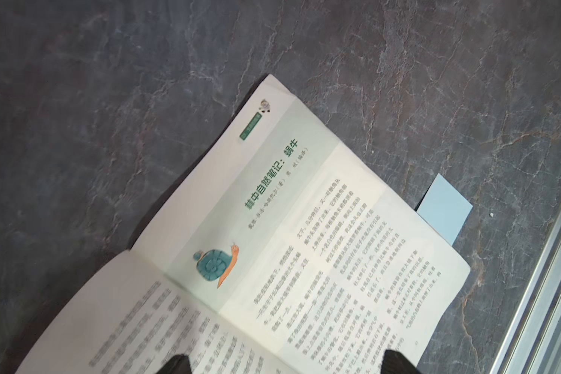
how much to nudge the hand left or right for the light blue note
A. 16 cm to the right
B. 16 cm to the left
A. 16 cm to the right
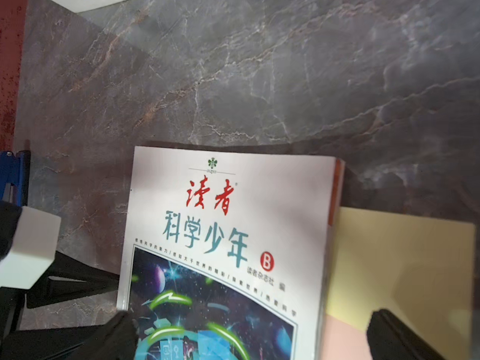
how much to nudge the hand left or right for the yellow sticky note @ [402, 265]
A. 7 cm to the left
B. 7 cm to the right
B. 7 cm to the right
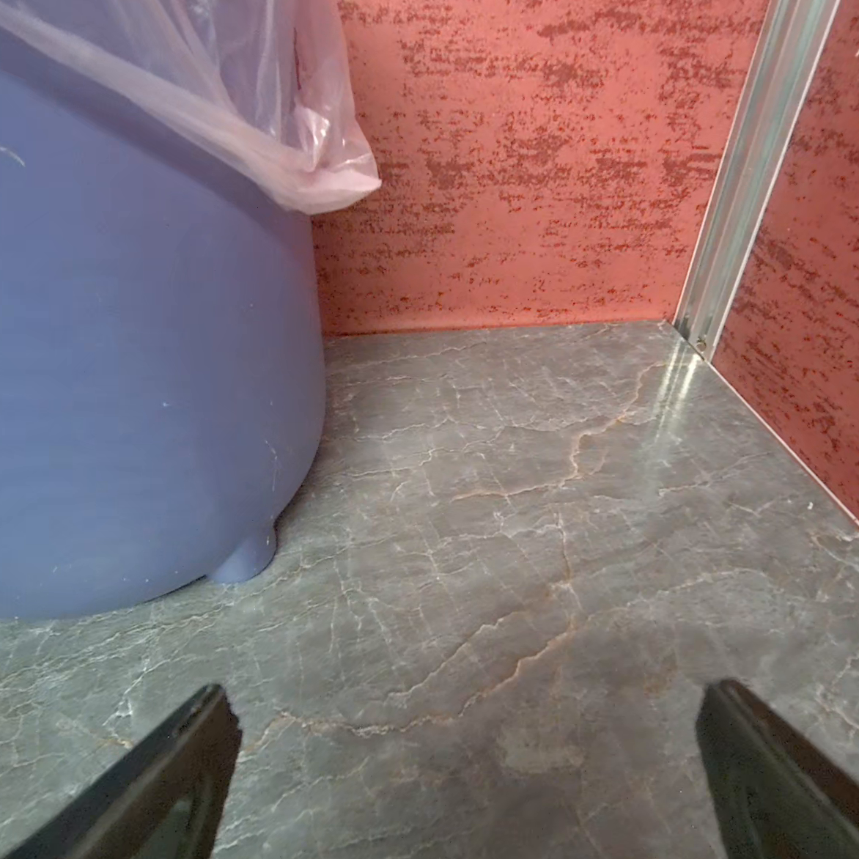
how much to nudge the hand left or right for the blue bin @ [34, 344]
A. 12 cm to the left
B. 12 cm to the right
A. 12 cm to the left
